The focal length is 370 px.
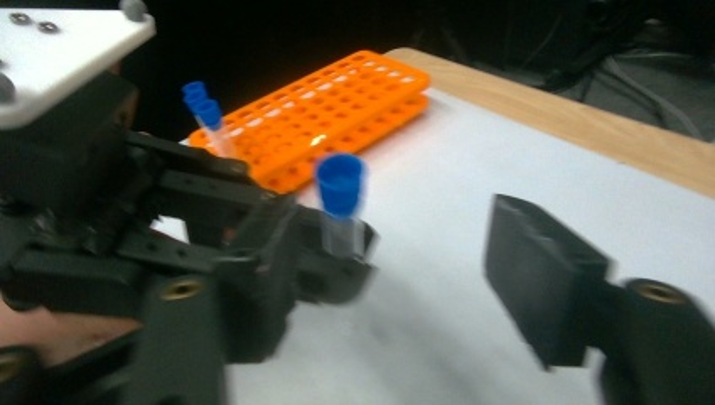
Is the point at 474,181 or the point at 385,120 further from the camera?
the point at 385,120

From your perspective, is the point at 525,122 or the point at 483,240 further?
the point at 525,122

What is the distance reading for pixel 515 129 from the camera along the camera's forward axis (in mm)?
375

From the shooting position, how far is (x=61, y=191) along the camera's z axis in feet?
0.39

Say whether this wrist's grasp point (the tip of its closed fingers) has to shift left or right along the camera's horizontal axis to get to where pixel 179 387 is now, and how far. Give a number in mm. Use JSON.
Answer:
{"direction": "left", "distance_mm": 32}

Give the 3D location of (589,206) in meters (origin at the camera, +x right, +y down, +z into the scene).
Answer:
(0.185, 0.004, 0.291)

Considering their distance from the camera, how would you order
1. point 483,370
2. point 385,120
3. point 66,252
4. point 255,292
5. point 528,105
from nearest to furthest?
1. point 255,292
2. point 66,252
3. point 483,370
4. point 385,120
5. point 528,105

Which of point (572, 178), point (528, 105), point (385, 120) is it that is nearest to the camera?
point (572, 178)

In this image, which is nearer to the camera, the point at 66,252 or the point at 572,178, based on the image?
the point at 66,252

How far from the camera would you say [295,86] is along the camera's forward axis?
0.43 metres

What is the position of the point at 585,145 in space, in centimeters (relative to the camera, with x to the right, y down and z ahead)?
(23.2, -5.7, 36.9)

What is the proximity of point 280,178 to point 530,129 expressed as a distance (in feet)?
0.84

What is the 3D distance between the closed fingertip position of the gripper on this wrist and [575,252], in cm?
5.4

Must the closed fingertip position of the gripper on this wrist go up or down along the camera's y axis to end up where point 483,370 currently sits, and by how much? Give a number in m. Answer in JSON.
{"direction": "down", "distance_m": 0.095}

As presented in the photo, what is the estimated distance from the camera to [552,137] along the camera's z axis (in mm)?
356

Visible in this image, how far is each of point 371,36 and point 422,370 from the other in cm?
138.1

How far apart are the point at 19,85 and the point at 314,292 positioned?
4.39 inches

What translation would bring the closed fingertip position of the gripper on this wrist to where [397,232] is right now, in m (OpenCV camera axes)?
(0.025, 0.019, 0.195)

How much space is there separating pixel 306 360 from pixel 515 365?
5.17 inches

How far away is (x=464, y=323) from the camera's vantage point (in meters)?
0.24

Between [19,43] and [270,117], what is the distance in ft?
0.92

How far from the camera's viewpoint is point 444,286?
0.26 meters

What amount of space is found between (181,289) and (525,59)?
161.8cm

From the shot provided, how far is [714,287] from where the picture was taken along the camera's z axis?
22.9 centimetres

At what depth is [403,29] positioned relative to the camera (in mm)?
1479

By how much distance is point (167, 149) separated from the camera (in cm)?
16.7

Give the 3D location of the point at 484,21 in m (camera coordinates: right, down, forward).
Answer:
(0.487, -0.688, 1.387)
